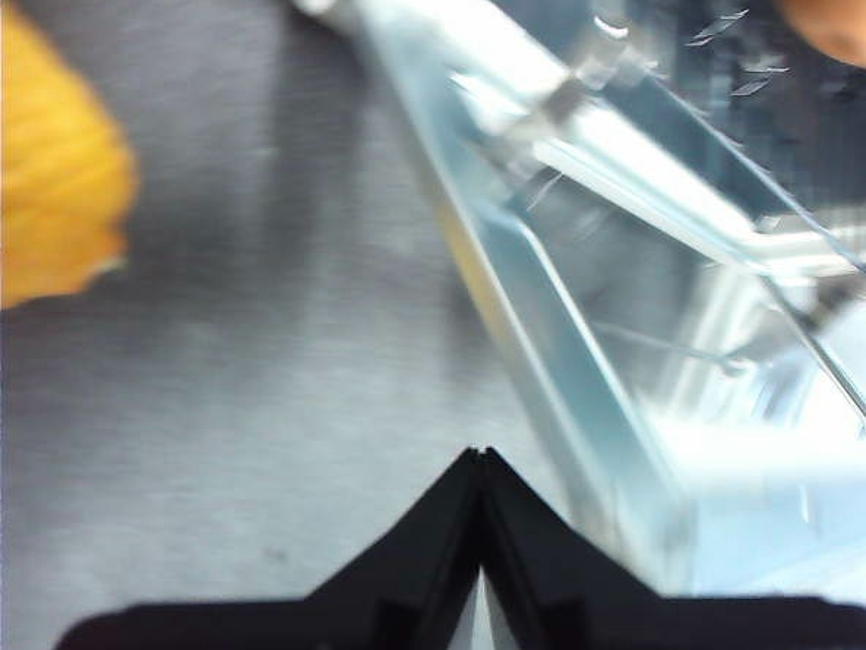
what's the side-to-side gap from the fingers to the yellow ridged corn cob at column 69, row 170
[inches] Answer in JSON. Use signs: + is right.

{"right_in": -3.1}

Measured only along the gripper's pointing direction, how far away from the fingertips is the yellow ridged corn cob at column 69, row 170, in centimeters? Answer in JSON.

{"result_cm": 2.7}

